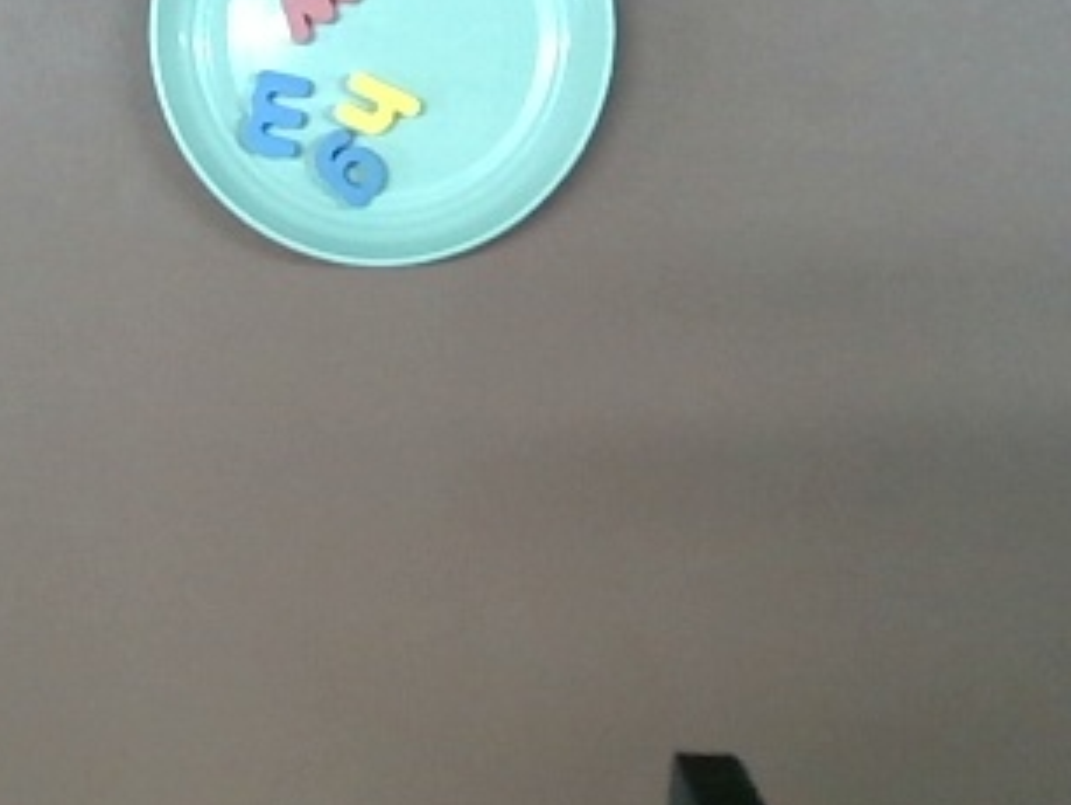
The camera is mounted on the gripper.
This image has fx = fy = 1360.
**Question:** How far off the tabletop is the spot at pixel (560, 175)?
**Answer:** approximately 2.8 cm

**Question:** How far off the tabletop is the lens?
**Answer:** approximately 62.0 cm

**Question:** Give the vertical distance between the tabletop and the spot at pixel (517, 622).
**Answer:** approximately 0.0 cm

